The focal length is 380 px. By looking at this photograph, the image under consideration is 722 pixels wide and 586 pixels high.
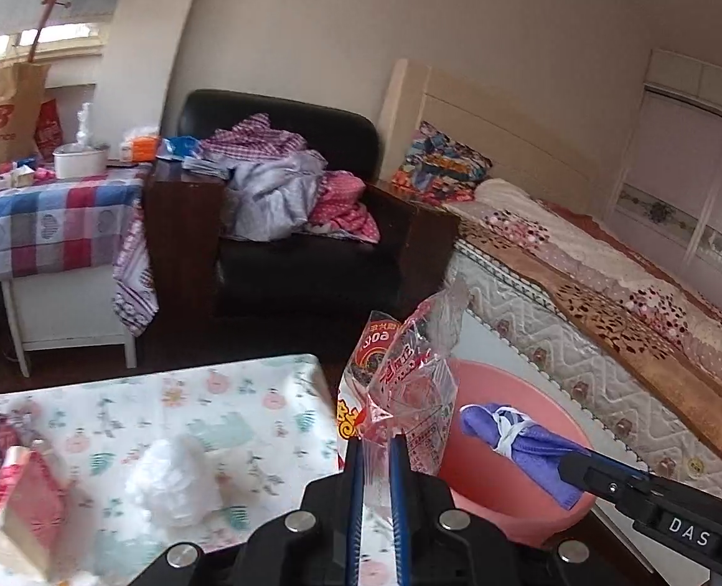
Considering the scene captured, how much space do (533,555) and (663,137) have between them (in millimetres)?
3544

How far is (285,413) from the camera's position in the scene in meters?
0.324

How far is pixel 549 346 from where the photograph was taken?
0.925 metres

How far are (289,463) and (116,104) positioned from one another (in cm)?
139.0

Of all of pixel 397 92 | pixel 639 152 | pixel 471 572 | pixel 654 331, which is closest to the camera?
pixel 471 572

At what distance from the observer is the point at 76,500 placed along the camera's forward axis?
0.183 meters

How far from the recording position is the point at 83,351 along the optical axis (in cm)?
92.1

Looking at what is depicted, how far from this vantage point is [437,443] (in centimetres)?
14.3

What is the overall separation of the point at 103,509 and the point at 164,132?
144.7 centimetres

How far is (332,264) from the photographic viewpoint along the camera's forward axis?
3.527 ft

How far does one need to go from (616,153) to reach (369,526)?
329.1cm

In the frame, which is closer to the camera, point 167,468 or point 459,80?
point 167,468

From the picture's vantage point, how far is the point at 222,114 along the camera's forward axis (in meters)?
1.192

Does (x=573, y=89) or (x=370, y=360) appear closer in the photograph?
(x=370, y=360)

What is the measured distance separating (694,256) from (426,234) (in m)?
2.488

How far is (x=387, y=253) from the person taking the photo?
122.8 cm

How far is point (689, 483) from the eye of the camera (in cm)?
53.7

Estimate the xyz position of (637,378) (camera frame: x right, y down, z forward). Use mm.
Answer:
(631, 171, 694)

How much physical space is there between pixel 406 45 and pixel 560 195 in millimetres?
1381

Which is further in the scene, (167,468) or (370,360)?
(167,468)

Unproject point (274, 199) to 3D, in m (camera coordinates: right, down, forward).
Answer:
(-0.235, -0.259, 1.017)

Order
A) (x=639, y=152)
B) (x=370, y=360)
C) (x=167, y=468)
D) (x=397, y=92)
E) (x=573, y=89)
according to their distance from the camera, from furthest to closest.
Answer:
1. (x=639, y=152)
2. (x=573, y=89)
3. (x=397, y=92)
4. (x=167, y=468)
5. (x=370, y=360)

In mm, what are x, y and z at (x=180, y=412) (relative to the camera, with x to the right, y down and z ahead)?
(-154, 95, 288)
